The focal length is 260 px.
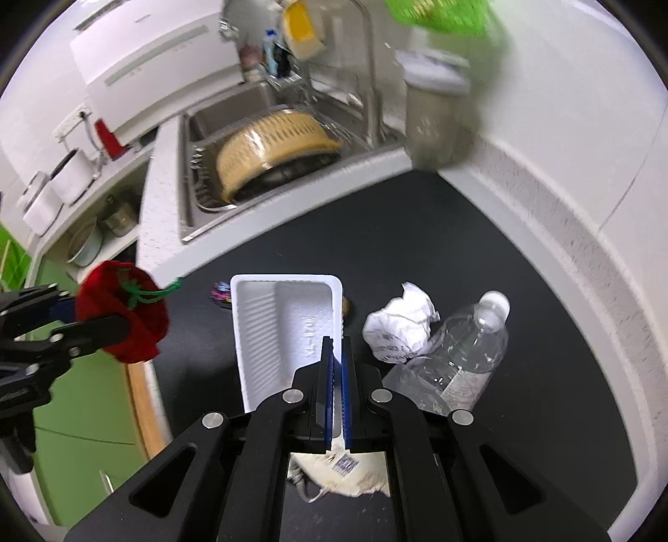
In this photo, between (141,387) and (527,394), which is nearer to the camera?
(527,394)

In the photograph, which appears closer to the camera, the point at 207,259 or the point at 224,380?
the point at 224,380

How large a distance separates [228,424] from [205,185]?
17.65 inches

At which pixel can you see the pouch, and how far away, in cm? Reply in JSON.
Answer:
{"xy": [148, 322], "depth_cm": 12.2}

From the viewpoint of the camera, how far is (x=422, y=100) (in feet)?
0.803

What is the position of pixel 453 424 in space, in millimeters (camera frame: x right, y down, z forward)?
(35, 42, 62)

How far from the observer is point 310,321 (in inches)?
5.83

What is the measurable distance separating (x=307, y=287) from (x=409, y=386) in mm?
97

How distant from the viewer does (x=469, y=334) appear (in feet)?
0.543

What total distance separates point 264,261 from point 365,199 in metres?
0.148

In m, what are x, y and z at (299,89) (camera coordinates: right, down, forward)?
(-0.087, -0.461, 0.478)

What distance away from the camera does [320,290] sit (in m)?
0.142

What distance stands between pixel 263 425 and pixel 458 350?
5.53 inches

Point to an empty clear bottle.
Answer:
(464, 350)

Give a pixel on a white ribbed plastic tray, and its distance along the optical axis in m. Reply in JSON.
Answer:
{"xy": [284, 325], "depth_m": 0.149}

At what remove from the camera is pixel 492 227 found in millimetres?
277

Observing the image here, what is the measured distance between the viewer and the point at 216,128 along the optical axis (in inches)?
29.49

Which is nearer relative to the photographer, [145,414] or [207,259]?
[207,259]

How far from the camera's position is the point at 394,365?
0.697 ft

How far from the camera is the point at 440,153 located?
0.993 feet

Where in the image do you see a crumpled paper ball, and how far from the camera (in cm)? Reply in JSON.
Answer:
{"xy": [398, 321], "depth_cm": 18.7}
